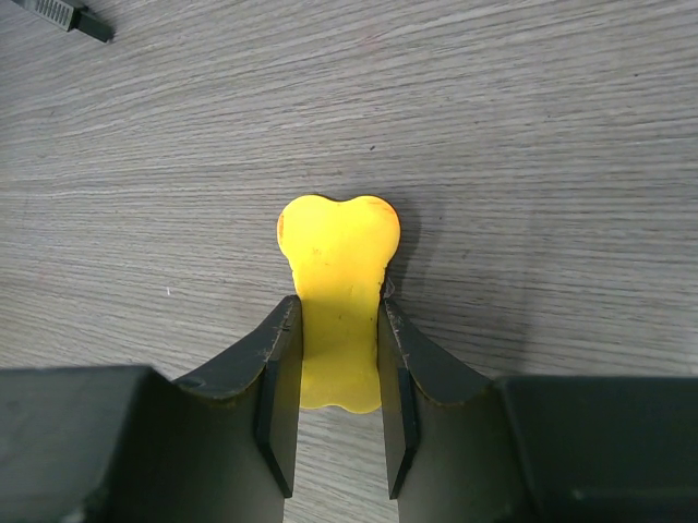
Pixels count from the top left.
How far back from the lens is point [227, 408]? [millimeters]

49

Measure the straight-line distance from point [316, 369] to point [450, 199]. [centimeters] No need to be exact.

7

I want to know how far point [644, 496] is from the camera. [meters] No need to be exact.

0.03

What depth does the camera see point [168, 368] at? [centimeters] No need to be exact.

21

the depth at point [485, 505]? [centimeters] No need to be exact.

4

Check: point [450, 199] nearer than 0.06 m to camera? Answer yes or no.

no

